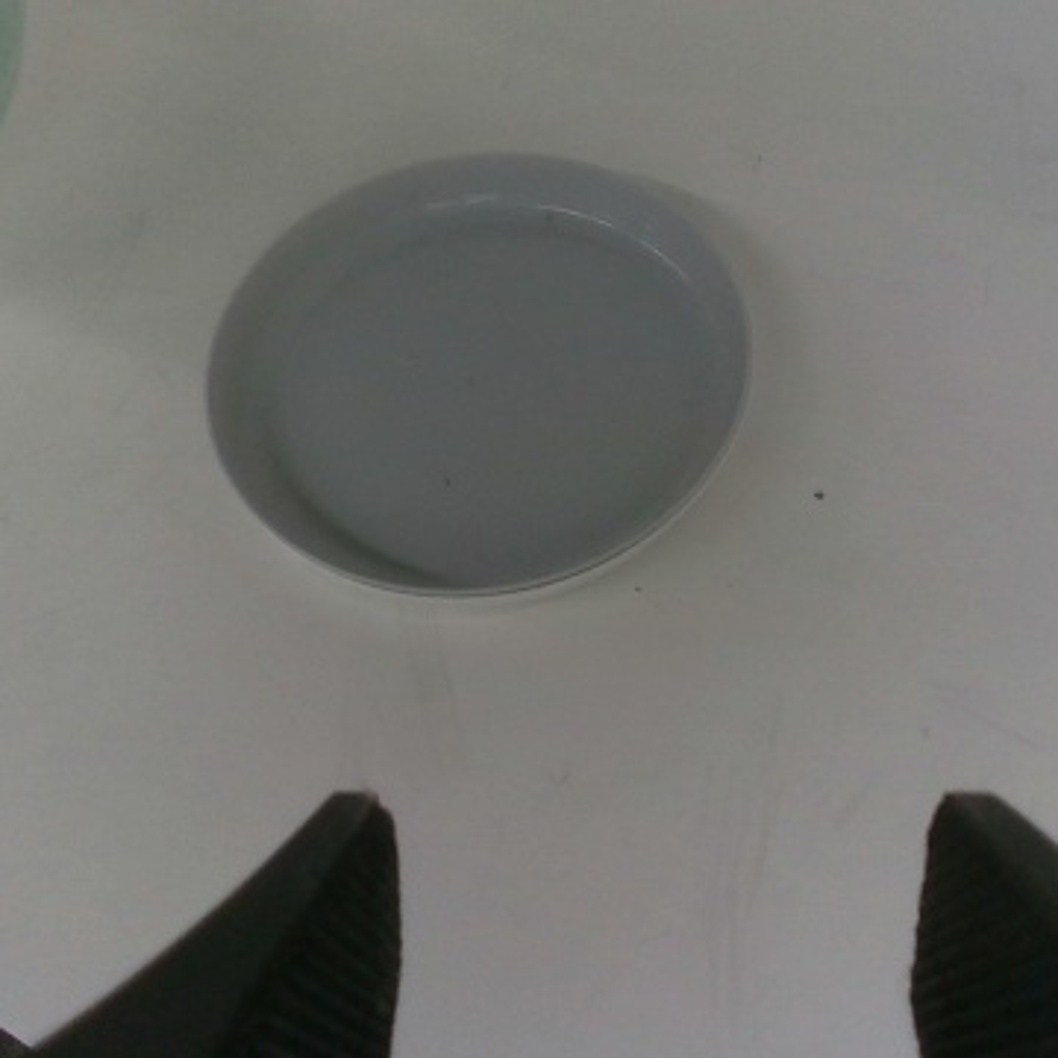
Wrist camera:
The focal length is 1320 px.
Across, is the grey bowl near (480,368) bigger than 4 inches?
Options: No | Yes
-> Yes
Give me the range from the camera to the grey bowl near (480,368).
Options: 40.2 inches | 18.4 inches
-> 18.4 inches
